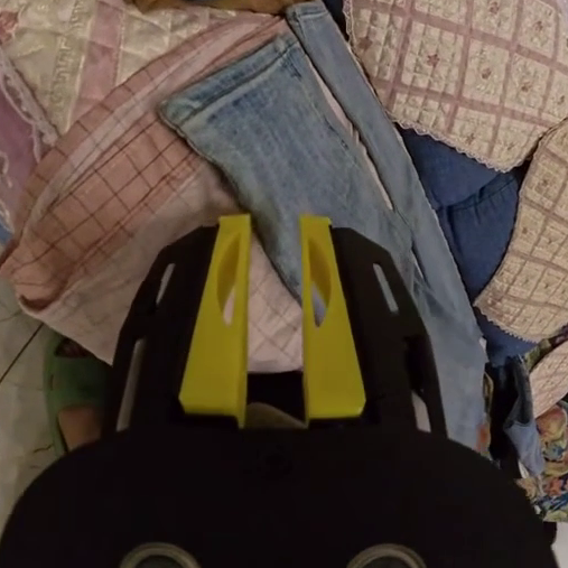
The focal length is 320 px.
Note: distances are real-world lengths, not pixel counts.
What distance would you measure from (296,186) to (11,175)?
0.283m

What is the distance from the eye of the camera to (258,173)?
29.4 cm

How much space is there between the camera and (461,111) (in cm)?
76.0

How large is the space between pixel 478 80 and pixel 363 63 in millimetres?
366

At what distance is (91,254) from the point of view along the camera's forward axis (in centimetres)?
21.7

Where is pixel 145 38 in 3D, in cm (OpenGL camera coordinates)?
(-13.1, 22.0, -21.4)

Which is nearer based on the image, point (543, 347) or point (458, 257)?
point (458, 257)

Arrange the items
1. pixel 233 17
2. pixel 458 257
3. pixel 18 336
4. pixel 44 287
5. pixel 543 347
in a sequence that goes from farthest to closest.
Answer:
pixel 543 347, pixel 458 257, pixel 18 336, pixel 233 17, pixel 44 287

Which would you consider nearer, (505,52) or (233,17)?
(233,17)

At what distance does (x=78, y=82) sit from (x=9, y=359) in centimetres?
83.1

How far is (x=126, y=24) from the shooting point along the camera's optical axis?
0.198 meters

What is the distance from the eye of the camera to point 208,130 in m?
0.244

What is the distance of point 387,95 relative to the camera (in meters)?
0.755

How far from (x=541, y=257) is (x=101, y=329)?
1.592m

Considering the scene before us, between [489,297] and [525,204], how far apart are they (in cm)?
45.9

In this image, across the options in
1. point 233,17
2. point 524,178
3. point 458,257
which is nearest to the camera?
point 233,17

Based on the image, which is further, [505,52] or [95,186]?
[505,52]

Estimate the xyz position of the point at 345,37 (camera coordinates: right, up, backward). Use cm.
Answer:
(17.8, 66.5, -68.0)

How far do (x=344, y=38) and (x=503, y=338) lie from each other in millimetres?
1605

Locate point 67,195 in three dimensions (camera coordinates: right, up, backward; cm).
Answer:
(-16.2, 5.9, -19.5)

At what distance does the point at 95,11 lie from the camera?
174 mm

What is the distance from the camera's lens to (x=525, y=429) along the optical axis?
1.092m

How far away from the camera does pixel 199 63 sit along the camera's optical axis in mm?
258
